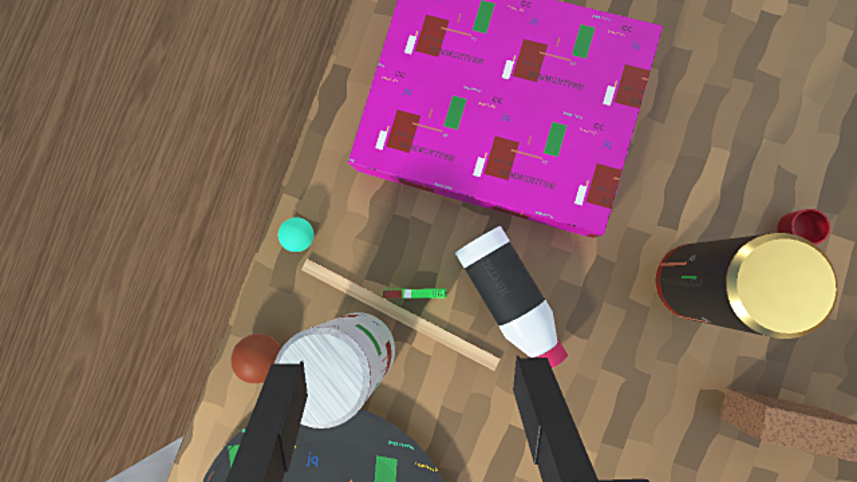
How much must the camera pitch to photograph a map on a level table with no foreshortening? about 6°
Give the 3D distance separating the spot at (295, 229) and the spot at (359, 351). about 5.8 inches
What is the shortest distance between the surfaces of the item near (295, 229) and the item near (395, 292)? about 3.2 inches
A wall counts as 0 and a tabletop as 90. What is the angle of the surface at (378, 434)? about 69°
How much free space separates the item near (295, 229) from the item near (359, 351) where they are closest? about 2.7 inches
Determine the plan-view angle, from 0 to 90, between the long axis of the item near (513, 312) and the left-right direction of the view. about 60°
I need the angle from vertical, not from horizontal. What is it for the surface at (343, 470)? about 90°
